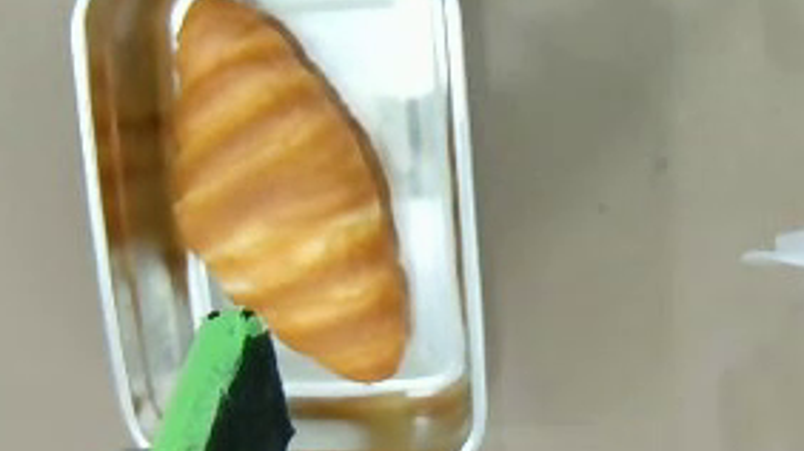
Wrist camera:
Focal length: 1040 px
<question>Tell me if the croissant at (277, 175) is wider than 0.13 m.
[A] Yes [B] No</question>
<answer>[B] No</answer>
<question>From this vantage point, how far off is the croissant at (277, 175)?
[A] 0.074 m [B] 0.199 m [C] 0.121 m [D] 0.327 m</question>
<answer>[D] 0.327 m</answer>
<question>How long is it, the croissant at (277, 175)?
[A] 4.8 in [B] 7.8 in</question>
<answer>[A] 4.8 in</answer>
